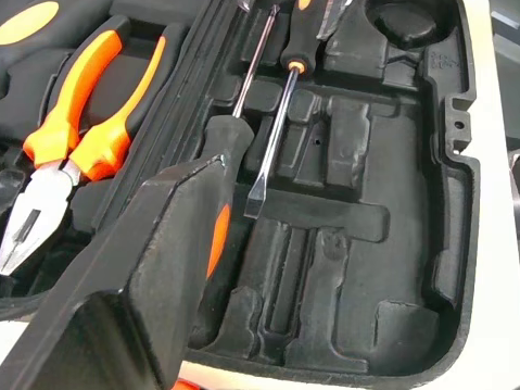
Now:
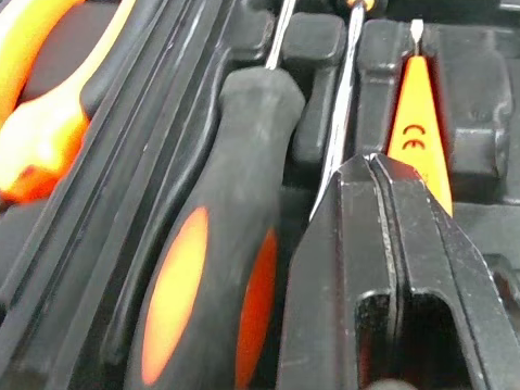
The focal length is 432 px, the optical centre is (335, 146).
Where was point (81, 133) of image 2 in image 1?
[127, 144]
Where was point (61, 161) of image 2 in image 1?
[116, 159]
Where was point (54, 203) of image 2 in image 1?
[116, 182]
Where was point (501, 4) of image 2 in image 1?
[383, 82]
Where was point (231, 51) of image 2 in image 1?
[214, 100]
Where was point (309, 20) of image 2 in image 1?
[262, 85]
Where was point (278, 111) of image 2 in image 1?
[237, 142]
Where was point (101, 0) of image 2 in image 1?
[133, 51]
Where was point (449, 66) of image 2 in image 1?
[337, 124]
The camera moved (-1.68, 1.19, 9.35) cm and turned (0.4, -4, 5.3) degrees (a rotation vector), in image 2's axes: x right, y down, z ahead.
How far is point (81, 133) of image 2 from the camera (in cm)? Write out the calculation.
In image 1: (127, 144)
Lens distortion: small
Without the rotation = (127, 144) rotated by (-0.4, 4, -5.3) degrees = (164, 164)
Parallax in x = 164 − 81 = 83 px
Pixels from centre = 164 − 335 = -171 px
Depth = (focal length × move right − pixels from centre × move ahead) / parallax = (432 × (-1.68) − (-171) × 9.35) / 83 = (-725.76 − (-1598.85)) / 83 = 873.09 / 83 = 10.5 cm
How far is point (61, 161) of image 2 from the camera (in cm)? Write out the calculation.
In image 1: (116, 159)
Lens distortion: small
Without the rotation = (116, 159) rotated by (-0.4, 4, -5.3) degrees = (155, 180)
Parallax in x = 155 − 61 = 94 px
Pixels from centre = 155 − 335 = -180 px
Depth = (focal length × move right − pixels from centre × move ahead) / parallax = (432 × (-1.68) − (-180) × 9.35) / 94 = (-725.76 − (-1683)) / 94 = 957.24 / 94 = 10.2 cm
